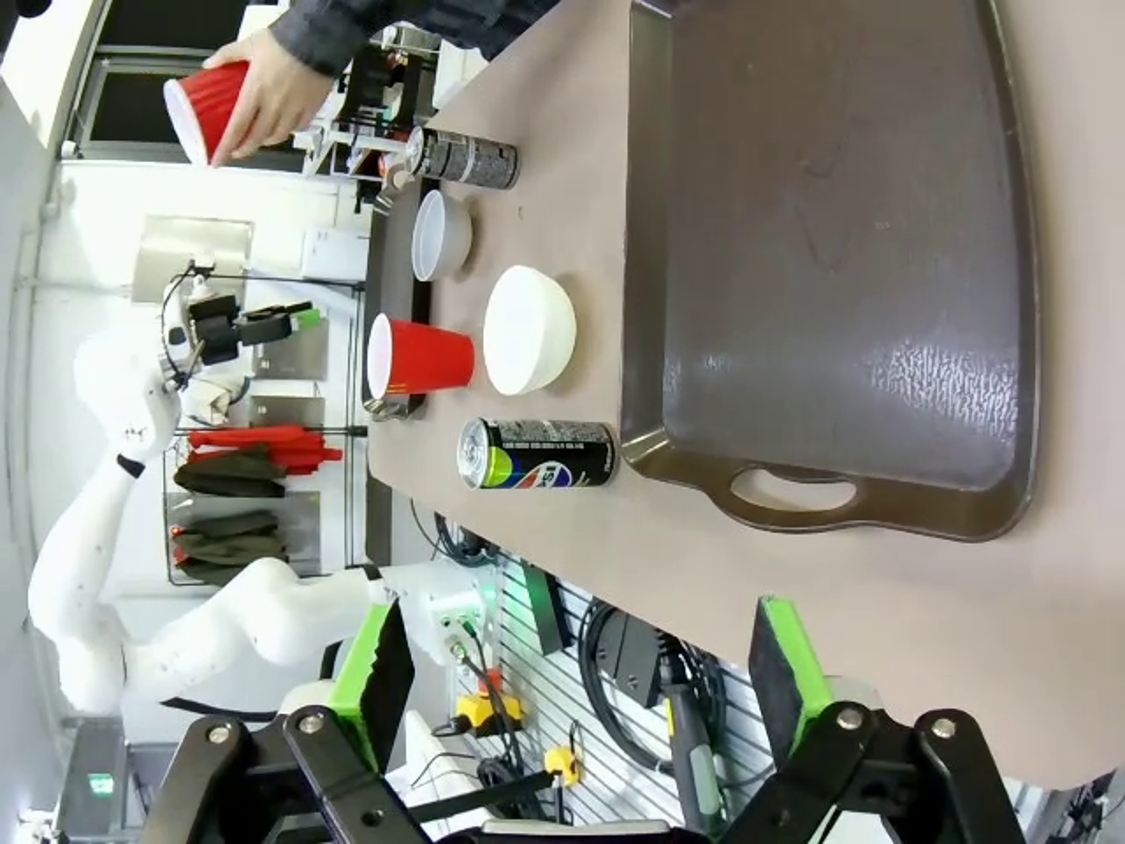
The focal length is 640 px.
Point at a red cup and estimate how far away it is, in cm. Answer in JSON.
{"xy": [415, 359], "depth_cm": 69.4}
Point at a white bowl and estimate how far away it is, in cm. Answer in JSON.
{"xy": [529, 317], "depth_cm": 52.1}
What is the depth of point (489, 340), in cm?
58.5
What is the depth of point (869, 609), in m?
0.307
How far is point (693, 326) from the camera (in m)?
0.421
